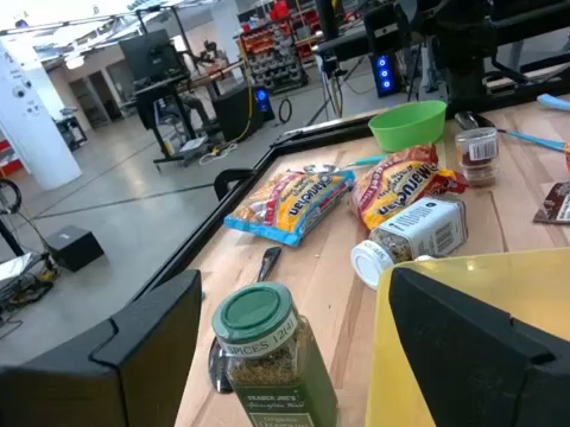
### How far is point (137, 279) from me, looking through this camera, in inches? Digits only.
98.4

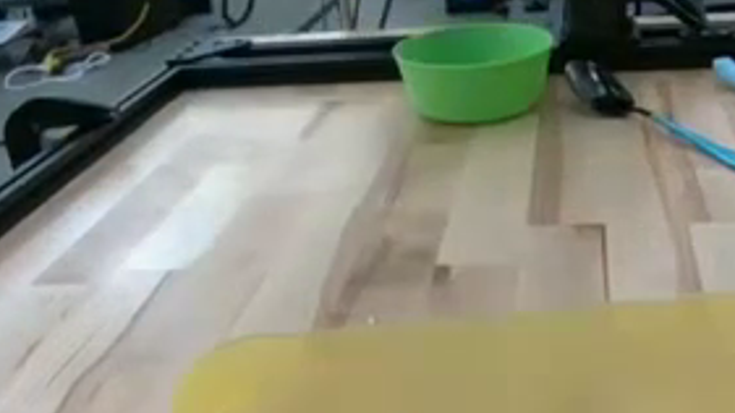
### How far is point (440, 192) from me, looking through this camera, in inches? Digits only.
20.7

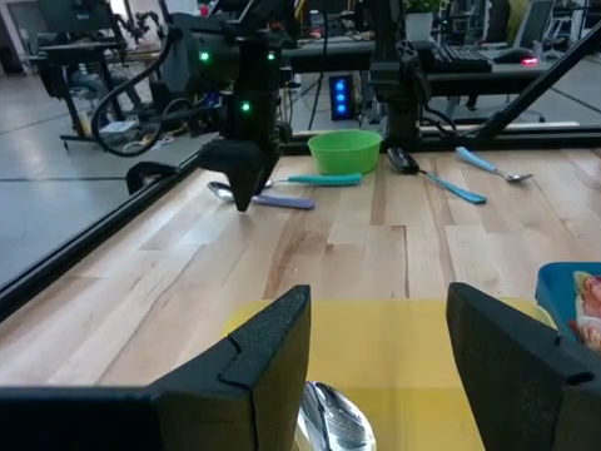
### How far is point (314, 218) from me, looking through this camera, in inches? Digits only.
20.3

